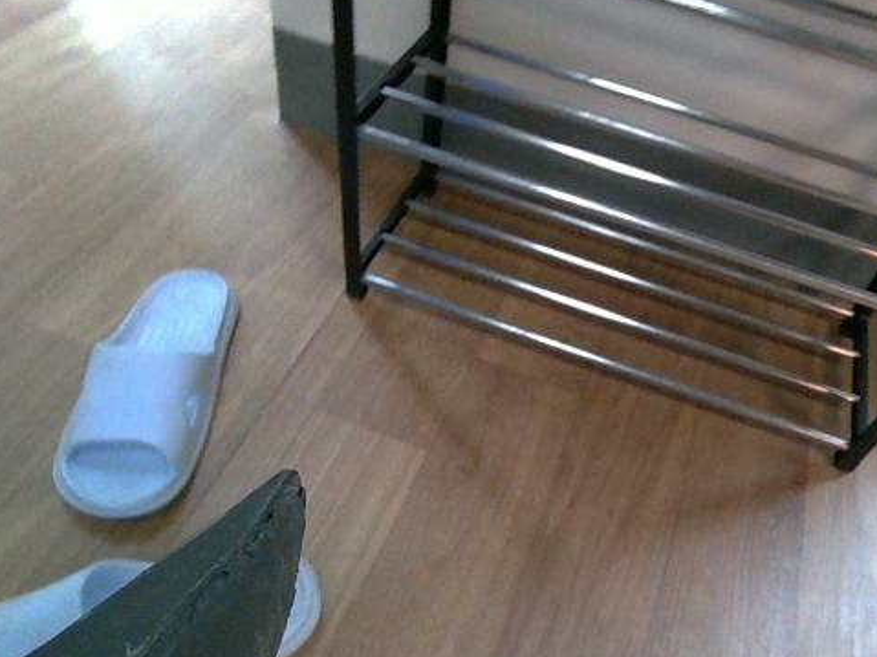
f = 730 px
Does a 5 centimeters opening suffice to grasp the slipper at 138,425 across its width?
no

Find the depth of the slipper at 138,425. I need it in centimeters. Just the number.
56.7

